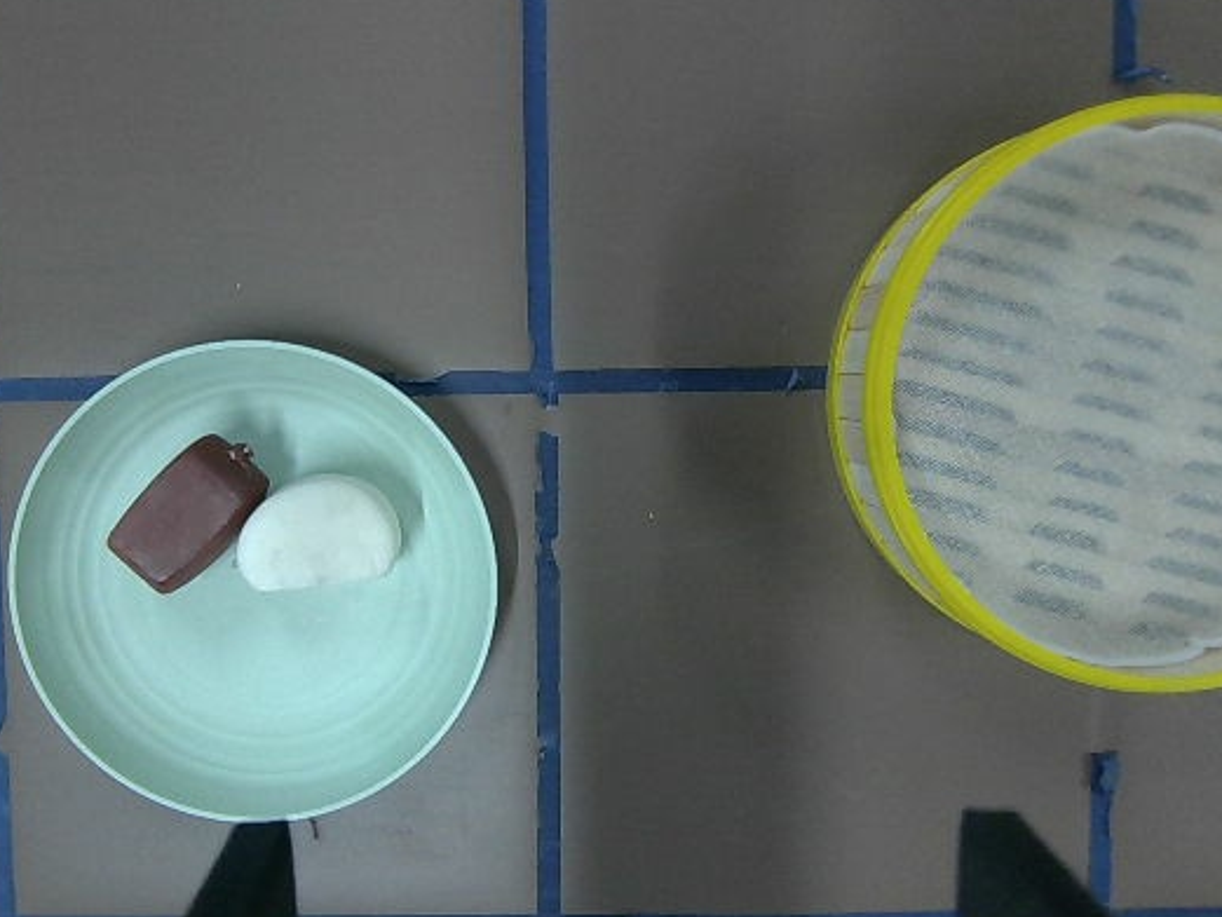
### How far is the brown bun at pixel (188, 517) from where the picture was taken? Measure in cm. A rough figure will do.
Estimated at 43 centimetres.

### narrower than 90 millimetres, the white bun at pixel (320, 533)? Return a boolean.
true

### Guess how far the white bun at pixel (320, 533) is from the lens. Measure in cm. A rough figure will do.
Around 43 centimetres.

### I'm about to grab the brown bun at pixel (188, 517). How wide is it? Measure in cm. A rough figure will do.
Best guess: 4 centimetres.

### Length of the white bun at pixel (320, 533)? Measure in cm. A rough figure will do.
Roughly 6 centimetres.

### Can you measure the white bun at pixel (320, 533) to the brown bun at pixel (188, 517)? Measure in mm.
Around 52 millimetres, point to point.

